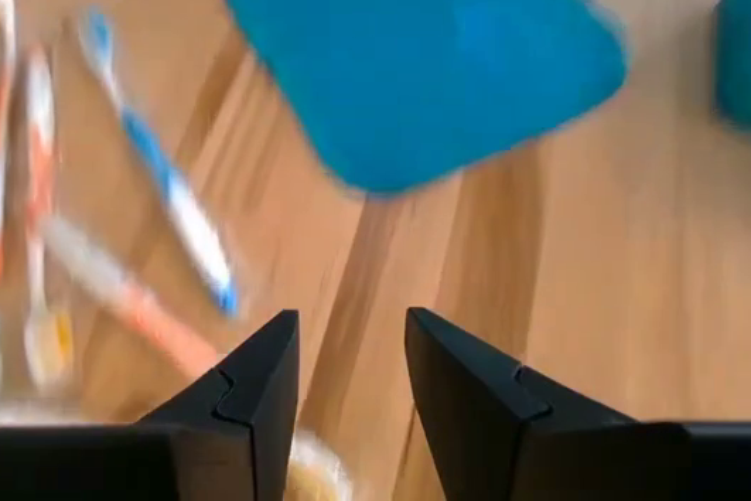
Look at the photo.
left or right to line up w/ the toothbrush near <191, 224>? left
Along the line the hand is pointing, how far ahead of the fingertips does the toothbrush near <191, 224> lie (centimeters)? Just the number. 10.6
